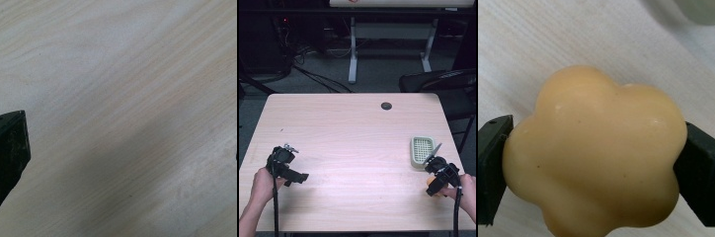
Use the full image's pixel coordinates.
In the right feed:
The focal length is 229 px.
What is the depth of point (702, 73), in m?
0.129
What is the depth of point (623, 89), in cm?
6.9
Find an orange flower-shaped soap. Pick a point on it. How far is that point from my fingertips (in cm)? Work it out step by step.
Where the fingertips would meet: pixel (584, 134), depth ≈ 11.2 cm
Orange flower-shaped soap: pixel (595, 153), depth ≈ 6.4 cm
Forward = object depth - fingertip depth = 6.4 - 11.2 = -4.8 cm
Right of the fingertips ≈ -0.1 cm
Down from the fingertips ≈ 0.2 cm
Distance = √(forward² + right² + down²) = √((-4.8)² + (-0.1)² + 0.2²) = 4.8 cm
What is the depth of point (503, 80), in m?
0.124
